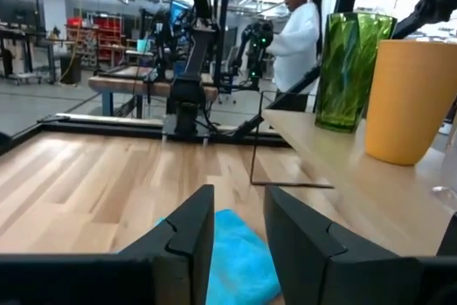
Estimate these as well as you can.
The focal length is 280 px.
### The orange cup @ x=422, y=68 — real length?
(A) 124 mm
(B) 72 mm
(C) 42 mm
A

